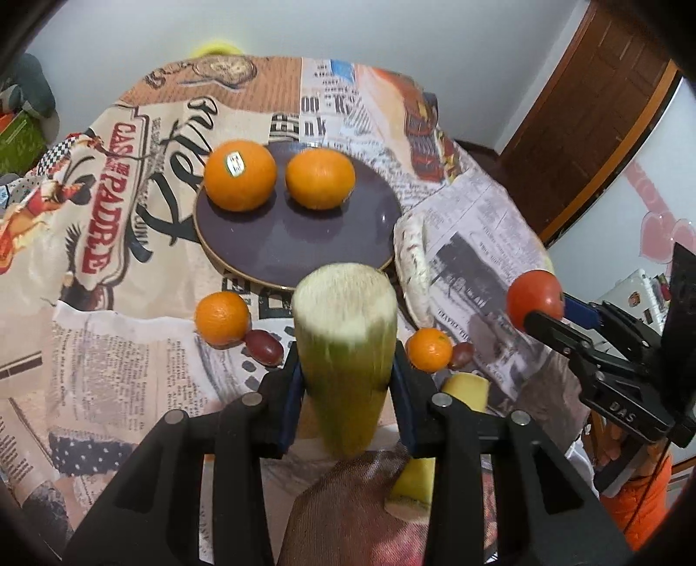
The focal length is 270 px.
Q: How far is point [432, 59] from where the picture was taken?
A: 105.0 centimetres
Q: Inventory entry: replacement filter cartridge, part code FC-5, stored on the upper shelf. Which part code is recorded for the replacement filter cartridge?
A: The recorded part code is FC-5.
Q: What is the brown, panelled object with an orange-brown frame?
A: It is a door.
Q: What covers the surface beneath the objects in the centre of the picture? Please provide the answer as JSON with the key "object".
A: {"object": "newspaper-print cloth"}
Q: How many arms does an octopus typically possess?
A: Eight arms
Q: Depth comparison between the dark plate at [305, 244] and point [339, 463]: which is farther?
A: The dark plate at [305, 244]
Q: Estimate depth: point [487, 104].
A: 141.3 centimetres
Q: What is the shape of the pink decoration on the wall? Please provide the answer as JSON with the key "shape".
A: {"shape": "heart"}
Q: Depth of point [466, 416] from the viewer?
A: 6.6 centimetres
